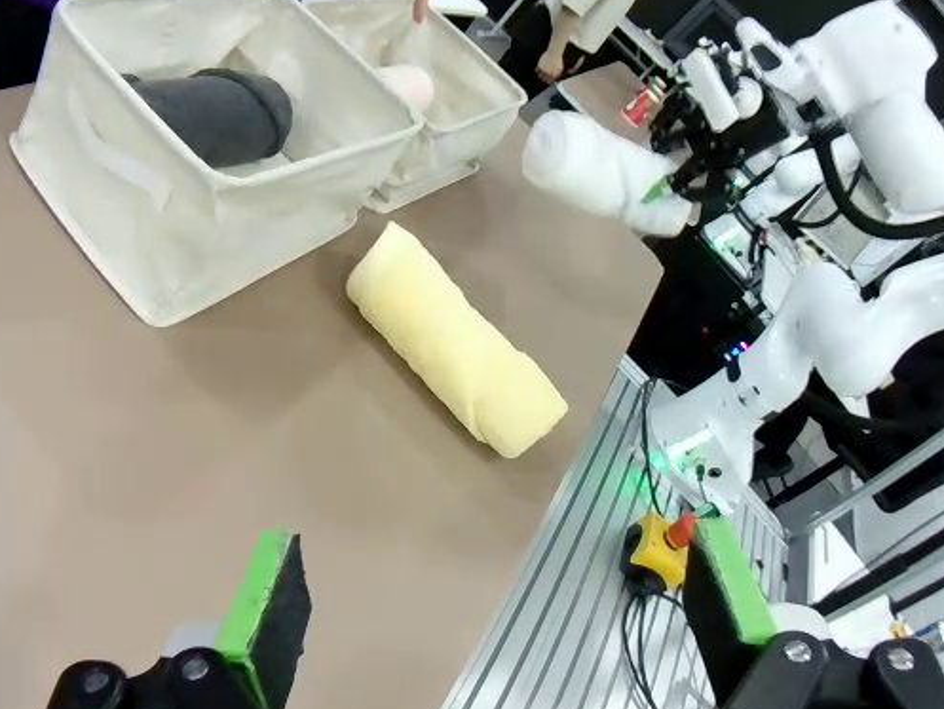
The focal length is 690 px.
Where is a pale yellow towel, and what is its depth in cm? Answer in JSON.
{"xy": [451, 341], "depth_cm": 56.0}
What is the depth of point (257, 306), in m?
0.519
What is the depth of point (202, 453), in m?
0.415
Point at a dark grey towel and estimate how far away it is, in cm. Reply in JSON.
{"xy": [213, 109], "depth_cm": 50.7}
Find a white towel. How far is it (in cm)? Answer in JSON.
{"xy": [587, 170], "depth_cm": 63.6}
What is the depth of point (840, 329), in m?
0.864
